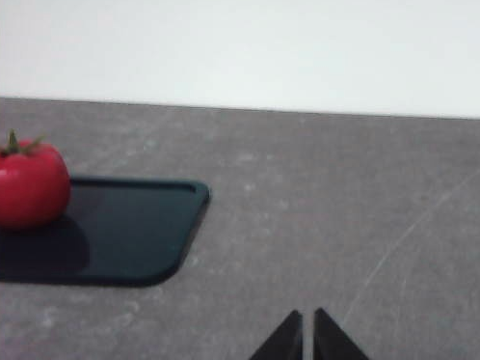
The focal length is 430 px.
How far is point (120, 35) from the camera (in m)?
0.638
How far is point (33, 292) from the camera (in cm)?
31.0
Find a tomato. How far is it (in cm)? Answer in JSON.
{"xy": [27, 182], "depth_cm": 34.1}
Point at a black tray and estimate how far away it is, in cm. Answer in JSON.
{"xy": [125, 235], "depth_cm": 36.7}
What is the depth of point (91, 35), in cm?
63.9
